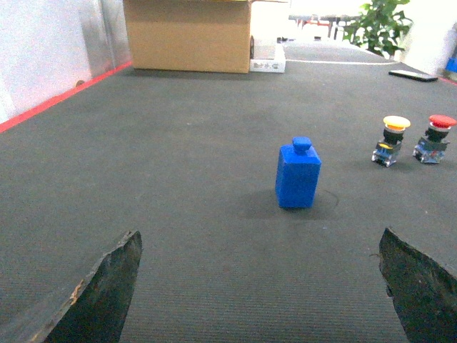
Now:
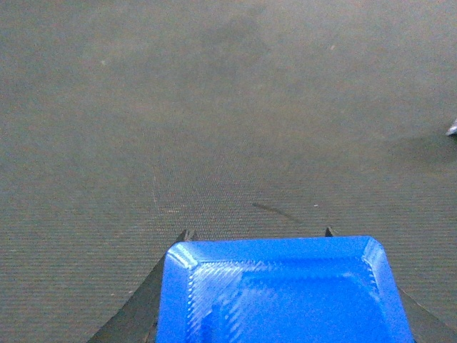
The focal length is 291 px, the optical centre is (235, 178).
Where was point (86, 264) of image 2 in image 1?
[204, 190]
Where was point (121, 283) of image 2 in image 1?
[223, 197]
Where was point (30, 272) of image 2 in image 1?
[176, 191]
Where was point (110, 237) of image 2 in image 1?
[213, 182]
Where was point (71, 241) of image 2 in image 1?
[193, 183]
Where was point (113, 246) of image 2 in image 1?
[216, 185]
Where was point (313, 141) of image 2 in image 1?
hidden
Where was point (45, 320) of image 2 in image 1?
[189, 206]
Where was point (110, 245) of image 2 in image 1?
[214, 185]
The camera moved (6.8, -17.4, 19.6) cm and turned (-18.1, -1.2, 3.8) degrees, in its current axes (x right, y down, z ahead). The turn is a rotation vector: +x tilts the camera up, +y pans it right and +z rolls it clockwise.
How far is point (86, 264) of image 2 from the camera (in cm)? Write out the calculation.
Match in image 1: (204, 190)
Lens distortion: small
Without the rotation = (204, 190) rotated by (18.1, 1.2, -3.8) degrees = (207, 98)
Shift in y = 98 − 264 = -166 px
Pixels from centre = 98 − 178 = -80 px
Depth = (focal length × move down − pixels from centre × move ahead) / shift = (291 × (-17.4) − (-80) × 19.6) / (-166) = (-5063.4 − (-1568)) / (-166) = -3495.4 / (-166) = 21.1 cm
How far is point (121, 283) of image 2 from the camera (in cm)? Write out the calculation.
Match in image 1: (223, 197)
Lens distortion: small
Without the rotation = (223, 197) rotated by (18.1, 1.2, -3.8) degrees = (227, 104)
Shift in y = 104 − 283 = -179 px
Pixels from centre = 104 − 178 = -74 px
Depth = (focal length × move down − pixels from centre × move ahead) / shift = (291 × (-17.4) − (-74) × 19.6) / (-179) = (-5063.4 − (-1450.4)) / (-179) = -3613 / (-179) = 20.2 cm
